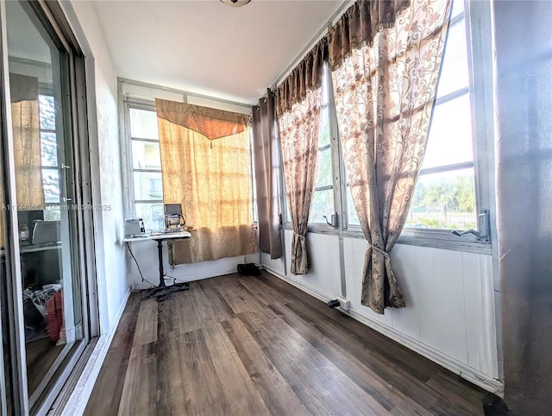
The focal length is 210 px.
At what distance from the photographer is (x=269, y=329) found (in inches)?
71.6

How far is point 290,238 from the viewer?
114 inches

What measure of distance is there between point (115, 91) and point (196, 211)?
1.78m

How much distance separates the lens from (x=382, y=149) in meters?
1.50

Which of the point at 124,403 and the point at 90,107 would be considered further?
the point at 90,107

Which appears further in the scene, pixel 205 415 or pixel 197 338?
pixel 197 338

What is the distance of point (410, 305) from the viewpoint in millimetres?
1468

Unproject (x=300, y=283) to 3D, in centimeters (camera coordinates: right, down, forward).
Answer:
(31, 96, 267)

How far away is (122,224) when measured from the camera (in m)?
2.58

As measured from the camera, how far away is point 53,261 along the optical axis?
130cm

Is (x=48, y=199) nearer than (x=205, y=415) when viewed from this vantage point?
No

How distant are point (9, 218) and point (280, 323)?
6.01 feet

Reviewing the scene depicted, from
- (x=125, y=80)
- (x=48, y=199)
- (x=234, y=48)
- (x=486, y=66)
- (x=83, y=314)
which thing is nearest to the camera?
(x=486, y=66)

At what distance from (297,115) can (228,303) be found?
2.30 meters

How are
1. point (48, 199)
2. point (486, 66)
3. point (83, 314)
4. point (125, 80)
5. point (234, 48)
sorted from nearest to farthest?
point (486, 66), point (48, 199), point (83, 314), point (234, 48), point (125, 80)

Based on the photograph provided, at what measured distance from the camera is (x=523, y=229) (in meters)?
0.88

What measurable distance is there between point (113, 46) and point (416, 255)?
3.48 m

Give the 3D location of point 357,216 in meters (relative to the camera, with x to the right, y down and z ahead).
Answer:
(0.69, 0.07, 1.78)

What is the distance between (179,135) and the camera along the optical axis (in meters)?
3.04

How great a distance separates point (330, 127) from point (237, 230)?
6.98 feet

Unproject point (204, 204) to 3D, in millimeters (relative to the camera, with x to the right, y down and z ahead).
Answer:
(-1084, -59, 3207)

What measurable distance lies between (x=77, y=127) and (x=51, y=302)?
4.10ft

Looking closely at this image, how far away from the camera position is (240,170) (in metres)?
3.46
